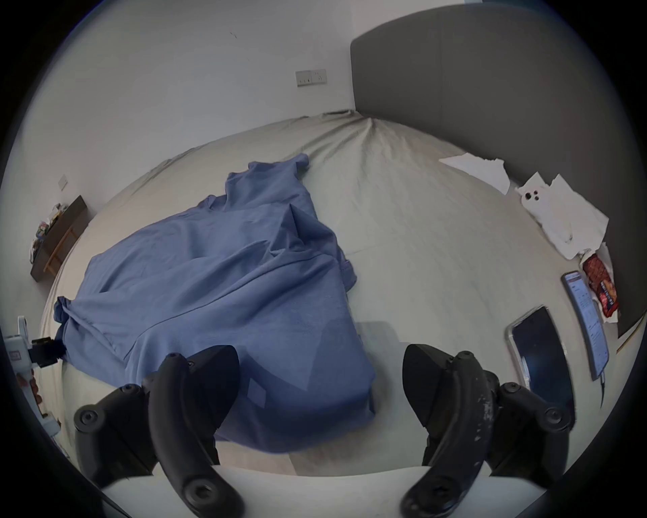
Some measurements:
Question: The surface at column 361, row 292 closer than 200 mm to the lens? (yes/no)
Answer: yes

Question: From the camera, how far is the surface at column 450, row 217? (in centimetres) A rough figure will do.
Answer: The surface at column 450, row 217 appears at a camera distance of 21 cm.

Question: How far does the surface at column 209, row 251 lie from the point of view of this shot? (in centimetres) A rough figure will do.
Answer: In this image, the depth of the surface at column 209, row 251 is roughly 26 cm.

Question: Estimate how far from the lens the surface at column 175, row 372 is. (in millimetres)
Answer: The range from the camera to the surface at column 175, row 372 is 65 mm.

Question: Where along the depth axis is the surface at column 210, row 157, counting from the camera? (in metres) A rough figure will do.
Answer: The surface at column 210, row 157 has a depth from the camera of 0.57 m.

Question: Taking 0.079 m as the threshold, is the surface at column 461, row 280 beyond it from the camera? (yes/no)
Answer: yes

